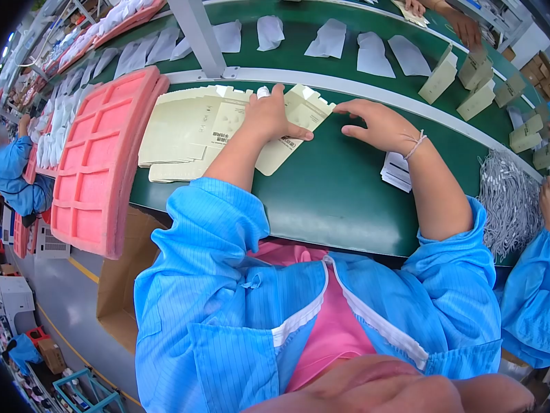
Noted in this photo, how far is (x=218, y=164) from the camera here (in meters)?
0.290

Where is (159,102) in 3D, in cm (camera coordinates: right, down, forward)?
(-25.4, -22.3, 37.1)

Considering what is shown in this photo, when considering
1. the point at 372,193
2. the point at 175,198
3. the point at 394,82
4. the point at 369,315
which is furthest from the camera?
the point at 394,82

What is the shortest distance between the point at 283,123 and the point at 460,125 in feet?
1.406

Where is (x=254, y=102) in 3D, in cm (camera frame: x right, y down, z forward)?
(-3.7, -17.6, 33.1)

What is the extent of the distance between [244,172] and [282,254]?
213mm

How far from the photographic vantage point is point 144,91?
353 millimetres

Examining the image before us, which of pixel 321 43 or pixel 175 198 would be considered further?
pixel 321 43

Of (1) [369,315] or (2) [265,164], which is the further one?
(2) [265,164]

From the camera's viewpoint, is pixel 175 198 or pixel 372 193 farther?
pixel 372 193

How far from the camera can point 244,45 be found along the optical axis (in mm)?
418

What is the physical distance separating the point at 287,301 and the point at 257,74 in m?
0.431

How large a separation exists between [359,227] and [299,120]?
0.217 meters

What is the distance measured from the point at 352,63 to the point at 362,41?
84mm

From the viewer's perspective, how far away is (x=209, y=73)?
1.246 ft

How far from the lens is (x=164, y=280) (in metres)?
0.211

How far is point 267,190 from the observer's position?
1.172 ft

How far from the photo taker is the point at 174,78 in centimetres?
41.2

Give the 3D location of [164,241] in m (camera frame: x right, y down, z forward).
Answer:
(-0.154, 0.048, 0.264)

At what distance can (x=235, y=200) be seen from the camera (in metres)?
0.287

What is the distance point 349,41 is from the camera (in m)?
0.367

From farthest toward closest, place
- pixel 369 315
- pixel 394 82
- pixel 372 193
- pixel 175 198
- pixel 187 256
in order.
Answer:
pixel 394 82 > pixel 372 193 > pixel 175 198 > pixel 187 256 > pixel 369 315

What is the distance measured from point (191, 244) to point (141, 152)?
0.783 feet
